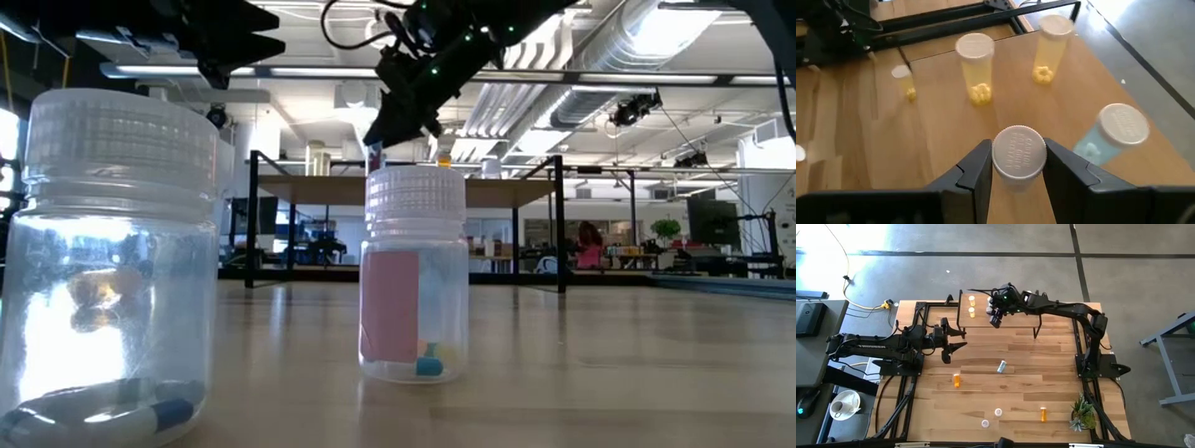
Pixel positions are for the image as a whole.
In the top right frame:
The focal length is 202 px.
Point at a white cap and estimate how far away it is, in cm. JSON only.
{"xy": [1019, 152], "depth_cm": 8.9}
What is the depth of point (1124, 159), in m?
0.160
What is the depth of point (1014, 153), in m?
0.089
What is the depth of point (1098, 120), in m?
0.115
